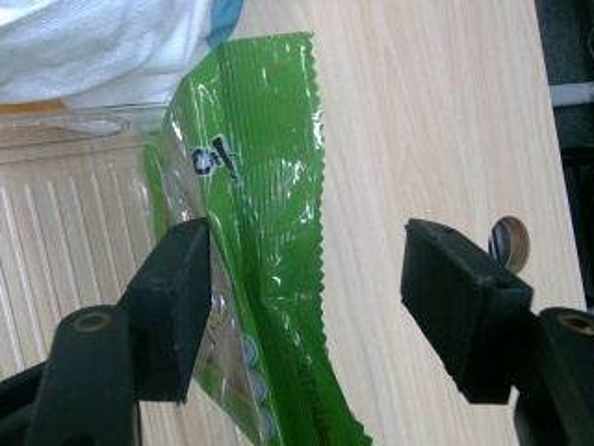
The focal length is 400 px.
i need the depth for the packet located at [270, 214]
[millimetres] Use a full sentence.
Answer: The packet located at [270, 214] is at a depth of 79 mm.
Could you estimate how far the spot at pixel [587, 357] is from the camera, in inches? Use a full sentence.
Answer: Measured from the camera, the spot at pixel [587, 357] is 2.3 in away.
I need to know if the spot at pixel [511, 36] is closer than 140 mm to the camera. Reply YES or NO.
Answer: NO
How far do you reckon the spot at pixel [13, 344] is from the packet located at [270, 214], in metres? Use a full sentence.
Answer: The spot at pixel [13, 344] and the packet located at [270, 214] are 0.184 m apart.
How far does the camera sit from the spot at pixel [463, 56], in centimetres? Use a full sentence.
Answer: The estimated depth of the spot at pixel [463, 56] from the camera is 32.1 cm.
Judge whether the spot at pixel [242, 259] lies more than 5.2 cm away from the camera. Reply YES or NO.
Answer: YES
